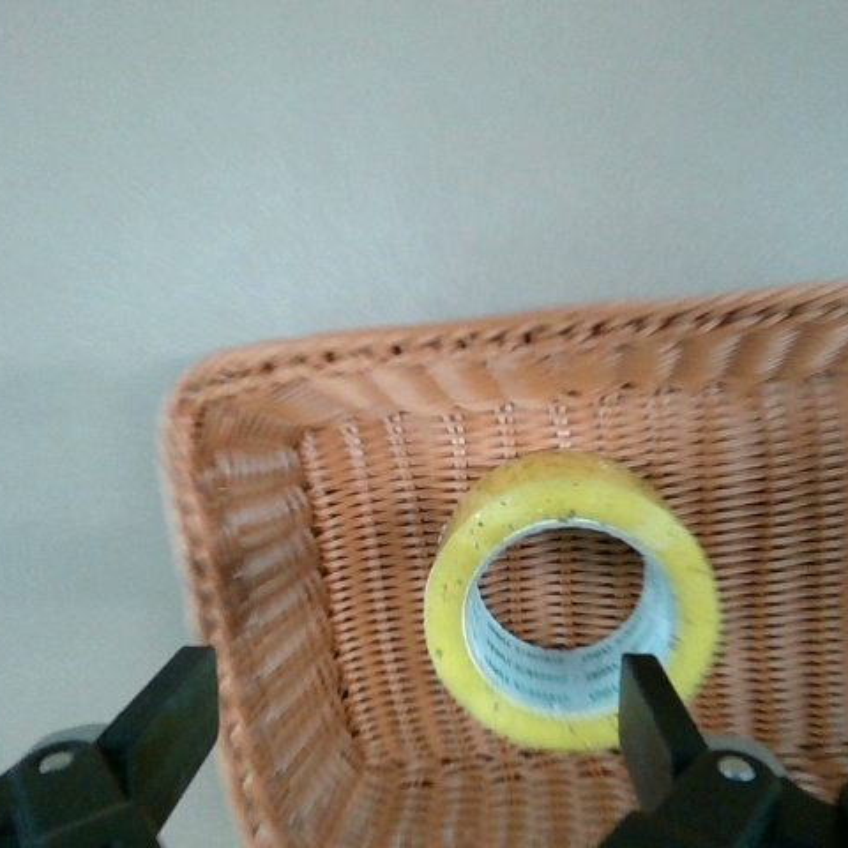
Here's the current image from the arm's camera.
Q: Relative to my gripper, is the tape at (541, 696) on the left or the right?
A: right
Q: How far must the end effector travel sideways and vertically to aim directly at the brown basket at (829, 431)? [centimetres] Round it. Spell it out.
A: seventeen centimetres to the right, five centimetres up
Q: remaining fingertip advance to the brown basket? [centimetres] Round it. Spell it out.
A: thirteen centimetres
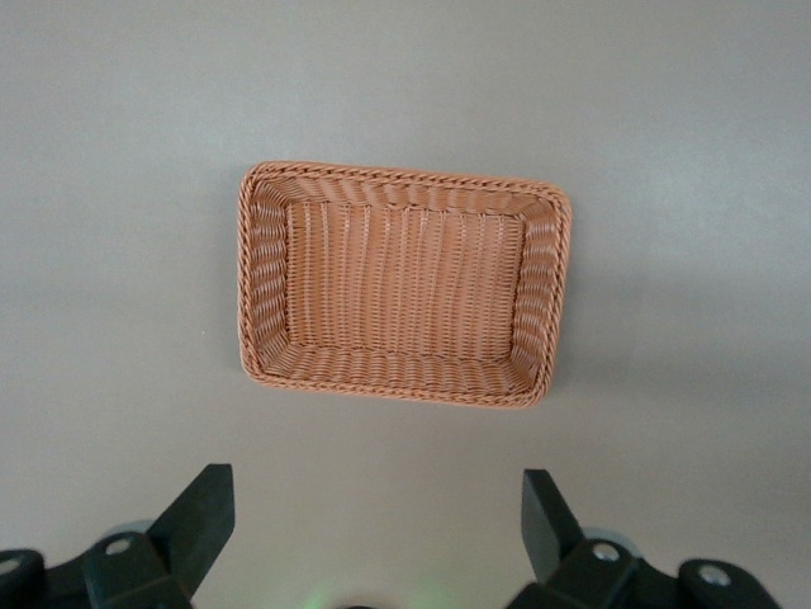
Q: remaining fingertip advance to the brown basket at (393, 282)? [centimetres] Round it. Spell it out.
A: forty-three centimetres
